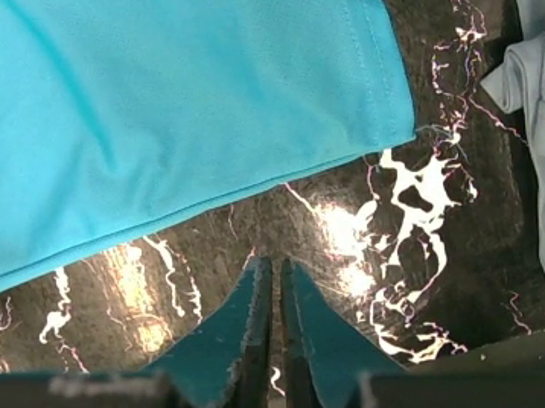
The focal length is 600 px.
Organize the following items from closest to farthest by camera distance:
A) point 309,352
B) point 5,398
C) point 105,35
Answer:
point 5,398 → point 309,352 → point 105,35

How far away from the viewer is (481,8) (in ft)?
0.840

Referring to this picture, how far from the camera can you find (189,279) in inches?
11.73

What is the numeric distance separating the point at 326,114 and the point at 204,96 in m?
0.053

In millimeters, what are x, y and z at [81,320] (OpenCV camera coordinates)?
(-97, 59, 306)

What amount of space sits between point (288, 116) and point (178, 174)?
2.27 inches

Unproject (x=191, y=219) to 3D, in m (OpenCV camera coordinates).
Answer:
(-0.039, 0.008, 0.288)

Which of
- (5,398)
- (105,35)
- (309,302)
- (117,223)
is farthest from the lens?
(117,223)

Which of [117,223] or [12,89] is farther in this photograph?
[117,223]

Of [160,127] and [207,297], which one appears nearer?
[160,127]

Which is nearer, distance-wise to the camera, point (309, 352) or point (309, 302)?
point (309, 352)

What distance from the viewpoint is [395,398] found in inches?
1.52

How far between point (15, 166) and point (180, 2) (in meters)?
0.109

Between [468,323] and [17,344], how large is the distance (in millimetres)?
233

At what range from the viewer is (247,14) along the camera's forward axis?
0.776 ft

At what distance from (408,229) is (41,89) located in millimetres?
181

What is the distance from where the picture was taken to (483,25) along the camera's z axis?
0.848 feet

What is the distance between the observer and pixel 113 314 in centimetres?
30.4

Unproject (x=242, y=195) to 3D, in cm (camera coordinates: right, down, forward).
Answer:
(-1.4, -0.4, 27.3)

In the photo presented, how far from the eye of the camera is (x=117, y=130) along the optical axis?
264 mm

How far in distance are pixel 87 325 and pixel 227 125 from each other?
0.427 ft

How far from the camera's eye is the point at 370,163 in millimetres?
278

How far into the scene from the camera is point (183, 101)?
0.258 meters
